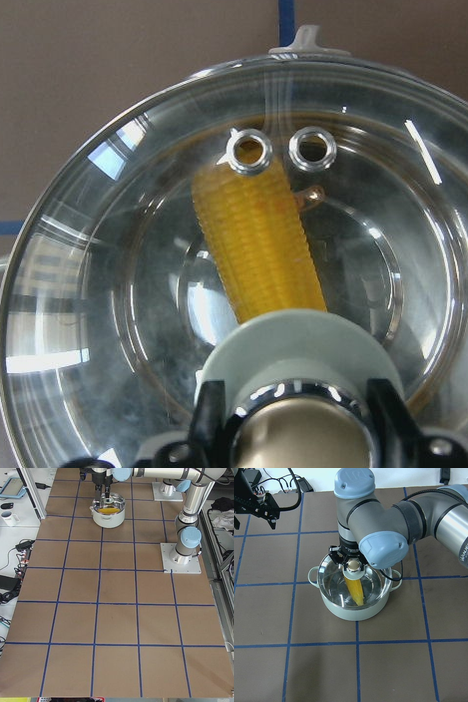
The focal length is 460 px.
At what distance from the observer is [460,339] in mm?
251

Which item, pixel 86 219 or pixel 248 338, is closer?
pixel 248 338

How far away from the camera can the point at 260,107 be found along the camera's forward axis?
18.5 centimetres

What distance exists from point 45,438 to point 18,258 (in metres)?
0.079

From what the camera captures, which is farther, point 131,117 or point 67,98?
point 67,98

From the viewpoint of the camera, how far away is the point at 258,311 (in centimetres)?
22.5

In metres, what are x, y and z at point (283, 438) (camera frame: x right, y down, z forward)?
(0.013, 0.055, 0.124)

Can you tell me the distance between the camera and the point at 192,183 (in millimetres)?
224

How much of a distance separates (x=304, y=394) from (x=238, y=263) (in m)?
0.101

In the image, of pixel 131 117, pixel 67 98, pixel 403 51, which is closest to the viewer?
pixel 131 117

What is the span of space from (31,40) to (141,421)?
0.813 feet

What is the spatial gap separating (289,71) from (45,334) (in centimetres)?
14.8

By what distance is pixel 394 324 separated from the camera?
10.84 inches

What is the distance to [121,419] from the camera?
232 mm

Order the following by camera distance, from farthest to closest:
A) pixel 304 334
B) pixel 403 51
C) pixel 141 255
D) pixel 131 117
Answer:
1. pixel 403 51
2. pixel 141 255
3. pixel 131 117
4. pixel 304 334

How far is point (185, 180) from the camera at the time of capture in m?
0.222

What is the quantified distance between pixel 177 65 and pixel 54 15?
0.085 metres

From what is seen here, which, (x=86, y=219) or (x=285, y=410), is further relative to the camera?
(x=86, y=219)

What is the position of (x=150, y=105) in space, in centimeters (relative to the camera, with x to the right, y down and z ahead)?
(-3.1, -4.8, 17.5)

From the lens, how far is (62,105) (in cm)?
31.4

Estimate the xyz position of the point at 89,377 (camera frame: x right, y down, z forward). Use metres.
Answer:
(-0.068, 0.067, 0.221)

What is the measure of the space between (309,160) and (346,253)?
80 millimetres

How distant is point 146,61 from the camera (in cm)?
30.3
